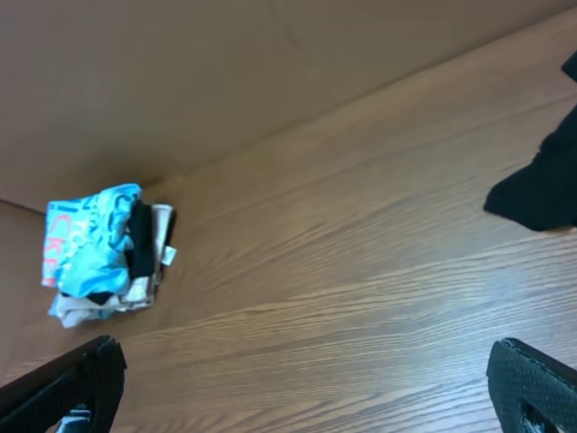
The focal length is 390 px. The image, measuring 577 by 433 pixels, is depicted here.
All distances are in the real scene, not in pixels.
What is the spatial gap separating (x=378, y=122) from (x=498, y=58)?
0.23 metres

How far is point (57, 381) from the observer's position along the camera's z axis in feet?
0.24

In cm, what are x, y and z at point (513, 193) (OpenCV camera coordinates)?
(32.0, -3.3, 53.7)

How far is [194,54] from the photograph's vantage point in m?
0.66

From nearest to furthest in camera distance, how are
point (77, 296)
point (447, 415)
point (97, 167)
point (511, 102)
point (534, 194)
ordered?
point (447, 415), point (534, 194), point (511, 102), point (77, 296), point (97, 167)

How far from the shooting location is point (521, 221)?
523 millimetres

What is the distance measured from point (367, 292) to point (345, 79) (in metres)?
0.40

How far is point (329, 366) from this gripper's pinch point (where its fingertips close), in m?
0.52

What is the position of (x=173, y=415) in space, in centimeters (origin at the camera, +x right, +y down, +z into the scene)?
(-19.6, 34.0, 67.3)

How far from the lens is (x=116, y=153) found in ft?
2.84

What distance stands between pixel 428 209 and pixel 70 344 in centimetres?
81.6

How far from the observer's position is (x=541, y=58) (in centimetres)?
61.8

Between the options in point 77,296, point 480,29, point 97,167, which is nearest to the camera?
point 480,29

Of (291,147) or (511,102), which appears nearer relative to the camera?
(511,102)

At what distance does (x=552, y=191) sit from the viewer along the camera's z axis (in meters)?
0.51

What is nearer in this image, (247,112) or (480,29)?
(480,29)

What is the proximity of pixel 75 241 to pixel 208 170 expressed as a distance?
1.024ft

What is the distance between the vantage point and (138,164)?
0.91 metres

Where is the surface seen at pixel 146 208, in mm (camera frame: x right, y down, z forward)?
(-301, -17, 839)

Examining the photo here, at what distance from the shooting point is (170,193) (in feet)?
3.10

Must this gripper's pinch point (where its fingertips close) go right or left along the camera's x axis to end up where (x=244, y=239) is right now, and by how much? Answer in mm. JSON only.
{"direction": "left", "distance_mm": 89}

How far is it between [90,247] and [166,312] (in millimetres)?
194

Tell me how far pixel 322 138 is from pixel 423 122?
198mm

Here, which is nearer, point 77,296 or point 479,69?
point 479,69

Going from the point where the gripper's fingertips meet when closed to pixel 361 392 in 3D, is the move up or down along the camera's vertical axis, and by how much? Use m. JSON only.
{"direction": "down", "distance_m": 0.210}

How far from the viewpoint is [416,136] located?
0.67 metres

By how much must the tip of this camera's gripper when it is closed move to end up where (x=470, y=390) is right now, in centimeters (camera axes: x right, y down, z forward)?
(22.3, 18.2, 37.9)
